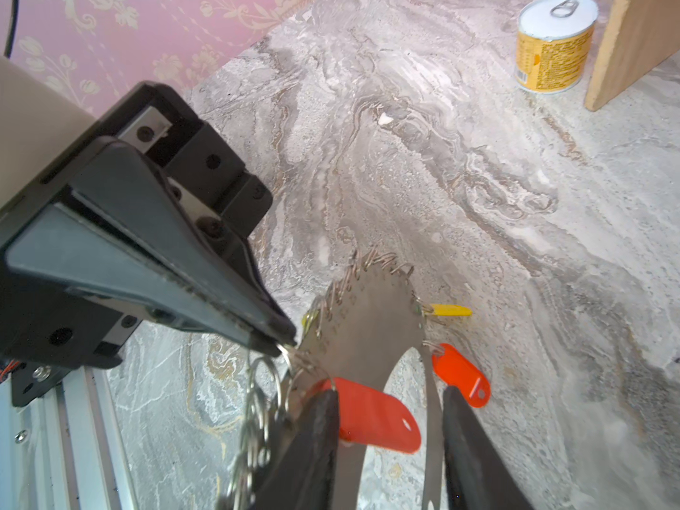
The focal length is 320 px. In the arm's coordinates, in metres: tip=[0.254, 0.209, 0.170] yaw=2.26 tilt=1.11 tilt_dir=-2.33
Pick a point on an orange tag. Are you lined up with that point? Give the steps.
Orange tag: at (453, 368)
Spot straight below the gripper: (409, 421)
Error right in the picture ≈ 0.017 m
Error up in the picture ≈ 0.039 m
Picture right, in the arm's axes = (cos(yaw), sin(yaw)) = (cos(2.26), sin(2.26)) = (-0.636, 0.772)
Picture up, in the arm's axes = (-sin(yaw), cos(yaw)) = (-0.772, -0.636)
Move = error right × picture right + error up × picture up = 0.017 × (-0.636, 0.772) + 0.039 × (-0.772, -0.636) = (-0.041, -0.012) m
Goal = tip + move = (0.254, 0.209) + (-0.041, -0.012) = (0.213, 0.197) m
Length of the move = √((-0.041)² + (-0.012)²) = 0.043 m
Lined up (within 0.02 m)? 0.043 ≥ 0.02, so no
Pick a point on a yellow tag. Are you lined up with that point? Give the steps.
Yellow tag: at (440, 309)
Spot straight below the gripper: (409, 421)
Error right in the picture ≈ 0.011 m
Error up in the picture ≈ 0.086 m
Picture right, in the arm's axes = (cos(yaw), sin(yaw)) = (cos(2.26), sin(2.26)) = (-0.636, 0.772)
Picture up, in the arm's axes = (-sin(yaw), cos(yaw)) = (-0.772, -0.636)
Move = error right × picture right + error up × picture up = 0.011 × (-0.636, 0.772) + 0.086 × (-0.772, -0.636) = (-0.073, -0.046) m
Goal = tip + move = (0.254, 0.209) + (-0.073, -0.046) = (0.181, 0.163) m
Length of the move = √((-0.073)² + (-0.046)²) = 0.086 m
Lined up (within 0.02 m)? 0.086 ≥ 0.02, so no
